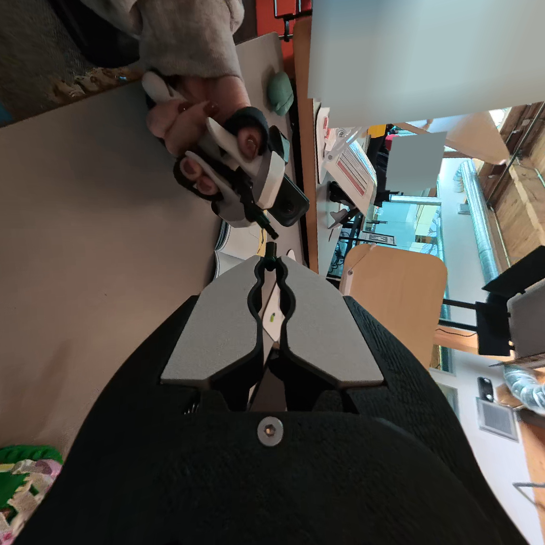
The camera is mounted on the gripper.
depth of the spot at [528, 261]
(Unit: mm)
584 mm
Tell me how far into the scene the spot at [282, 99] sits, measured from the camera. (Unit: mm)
374 mm
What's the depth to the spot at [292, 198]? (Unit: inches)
10.7 in
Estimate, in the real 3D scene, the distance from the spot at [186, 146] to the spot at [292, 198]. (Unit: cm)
12.9 cm
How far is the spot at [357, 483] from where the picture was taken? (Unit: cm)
4.3 cm
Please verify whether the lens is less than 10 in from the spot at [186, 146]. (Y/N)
Y
